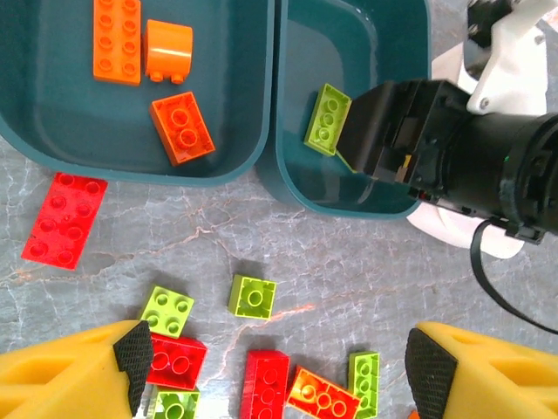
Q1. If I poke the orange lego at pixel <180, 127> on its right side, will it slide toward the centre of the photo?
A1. no

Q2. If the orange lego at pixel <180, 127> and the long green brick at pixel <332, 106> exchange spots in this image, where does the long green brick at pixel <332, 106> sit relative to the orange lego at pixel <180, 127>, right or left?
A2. left

